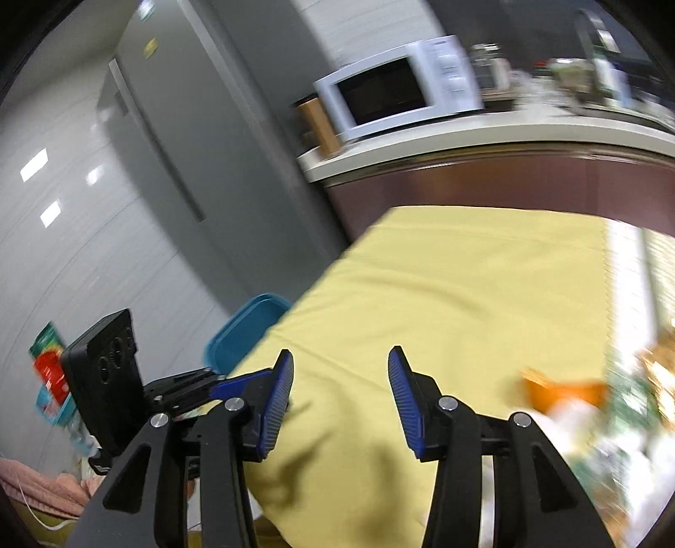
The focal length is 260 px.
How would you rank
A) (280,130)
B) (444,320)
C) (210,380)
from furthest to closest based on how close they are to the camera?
1. (280,130)
2. (444,320)
3. (210,380)

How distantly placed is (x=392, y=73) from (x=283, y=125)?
35.5 cm

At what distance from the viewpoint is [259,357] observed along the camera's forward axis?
0.995 feet

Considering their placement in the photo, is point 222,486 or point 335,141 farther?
point 335,141

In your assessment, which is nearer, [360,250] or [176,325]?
[360,250]

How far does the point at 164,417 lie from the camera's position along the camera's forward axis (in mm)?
64

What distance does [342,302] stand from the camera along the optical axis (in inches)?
12.42

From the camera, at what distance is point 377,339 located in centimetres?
25.2

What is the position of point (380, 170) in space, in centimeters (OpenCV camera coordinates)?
(10.6, -30.7, 60.4)

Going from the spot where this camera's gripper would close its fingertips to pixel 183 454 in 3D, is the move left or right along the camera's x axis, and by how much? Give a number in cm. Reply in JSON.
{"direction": "left", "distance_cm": 5.3}

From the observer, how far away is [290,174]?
0.652 metres

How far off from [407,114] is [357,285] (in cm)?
60.9

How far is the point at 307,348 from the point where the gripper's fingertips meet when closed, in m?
0.161

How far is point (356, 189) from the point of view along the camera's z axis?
2.202ft

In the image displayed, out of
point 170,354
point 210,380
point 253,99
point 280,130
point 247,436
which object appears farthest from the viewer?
point 170,354

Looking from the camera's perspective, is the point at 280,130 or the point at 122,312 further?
the point at 280,130

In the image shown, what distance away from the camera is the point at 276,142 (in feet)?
1.967

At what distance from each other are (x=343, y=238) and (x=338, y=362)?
64.6 cm

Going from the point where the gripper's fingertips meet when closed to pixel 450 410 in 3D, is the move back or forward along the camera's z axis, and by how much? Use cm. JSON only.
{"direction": "back", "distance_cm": 5.7}

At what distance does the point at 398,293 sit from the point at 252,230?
2.259 ft

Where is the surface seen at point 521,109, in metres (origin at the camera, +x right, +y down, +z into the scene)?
(0.531, -0.529, 0.468)

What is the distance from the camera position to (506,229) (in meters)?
0.280

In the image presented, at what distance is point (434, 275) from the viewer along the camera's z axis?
28.1 cm

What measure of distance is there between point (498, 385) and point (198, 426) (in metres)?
0.197

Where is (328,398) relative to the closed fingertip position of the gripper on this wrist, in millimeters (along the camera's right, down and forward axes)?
(-10, 61, 94)

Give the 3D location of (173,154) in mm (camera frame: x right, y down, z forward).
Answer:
(-601, -500, 701)

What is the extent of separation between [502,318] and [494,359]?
0.044m
